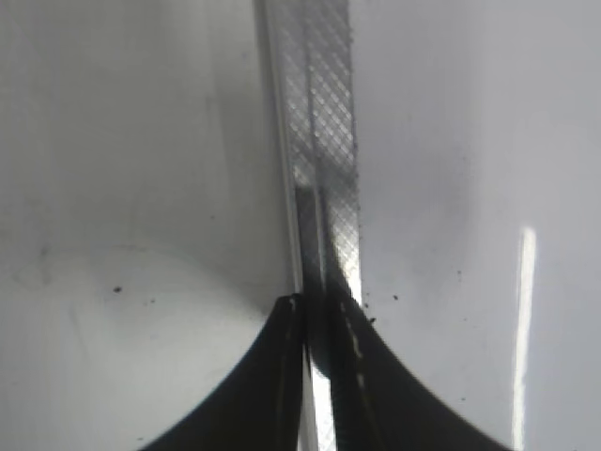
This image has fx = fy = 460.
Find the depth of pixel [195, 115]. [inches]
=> Estimated at 4.1 in.
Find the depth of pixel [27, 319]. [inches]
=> Looks like 4.4 in.
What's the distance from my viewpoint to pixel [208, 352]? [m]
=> 0.126 m from the camera.
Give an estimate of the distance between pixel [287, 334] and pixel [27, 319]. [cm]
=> That's roughly 6.6 cm.
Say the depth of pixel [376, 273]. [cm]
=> The camera is 12.0 cm from pixel [376, 273].
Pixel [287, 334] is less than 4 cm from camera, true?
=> no
